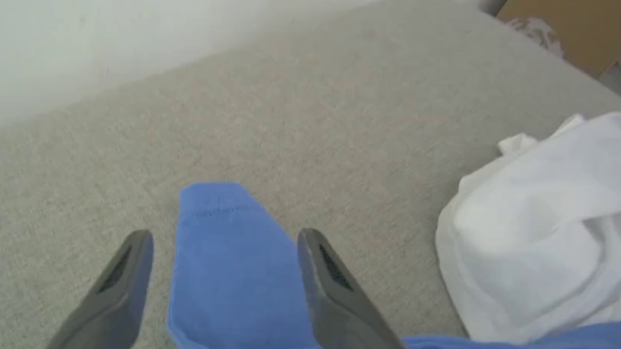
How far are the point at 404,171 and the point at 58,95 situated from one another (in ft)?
1.15

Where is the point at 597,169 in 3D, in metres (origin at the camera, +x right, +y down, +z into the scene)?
(0.131, -0.002, 0.196)

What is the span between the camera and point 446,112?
34.4cm

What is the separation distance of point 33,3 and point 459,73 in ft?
1.31

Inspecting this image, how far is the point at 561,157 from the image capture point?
204mm

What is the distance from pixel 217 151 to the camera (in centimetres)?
25.7

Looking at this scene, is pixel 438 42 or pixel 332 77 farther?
pixel 438 42

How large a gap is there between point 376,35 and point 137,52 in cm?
26.3

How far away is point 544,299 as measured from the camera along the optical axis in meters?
0.19

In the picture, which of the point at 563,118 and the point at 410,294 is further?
the point at 563,118

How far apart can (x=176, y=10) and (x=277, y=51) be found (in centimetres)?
12.6

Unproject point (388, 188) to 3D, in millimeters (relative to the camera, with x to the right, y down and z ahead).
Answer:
(51, 10, 267)

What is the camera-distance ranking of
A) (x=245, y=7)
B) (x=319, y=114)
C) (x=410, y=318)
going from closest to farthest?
(x=410, y=318) → (x=319, y=114) → (x=245, y=7)

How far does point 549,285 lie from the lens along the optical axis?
19.2cm

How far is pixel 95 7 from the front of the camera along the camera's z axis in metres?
0.32

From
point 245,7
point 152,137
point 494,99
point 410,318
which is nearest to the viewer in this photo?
point 410,318

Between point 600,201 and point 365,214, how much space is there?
0.369ft

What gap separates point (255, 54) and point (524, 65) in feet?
0.96

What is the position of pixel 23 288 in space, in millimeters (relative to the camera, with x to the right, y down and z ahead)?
(-145, 58, 163)

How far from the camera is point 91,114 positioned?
0.26 meters

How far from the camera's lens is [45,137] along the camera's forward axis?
0.786 ft

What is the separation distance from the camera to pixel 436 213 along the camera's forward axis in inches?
10.32

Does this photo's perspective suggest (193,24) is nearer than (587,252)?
No
